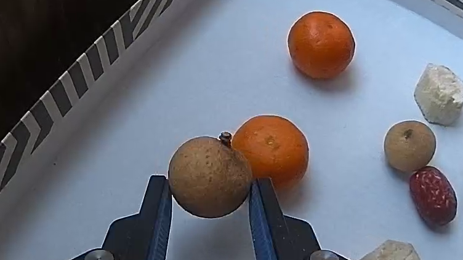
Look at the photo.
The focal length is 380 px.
In camera coordinates, the brown fruit at column 207, row 174 has a depth of 110 mm.
In camera coordinates, the orange at column 321, row 40 has a depth of 170 mm.
A gripper closing on the brown fruit at column 207, row 174 needs an opening of about 25 mm.
The estimated width of the orange at column 321, row 40 is 33 mm.
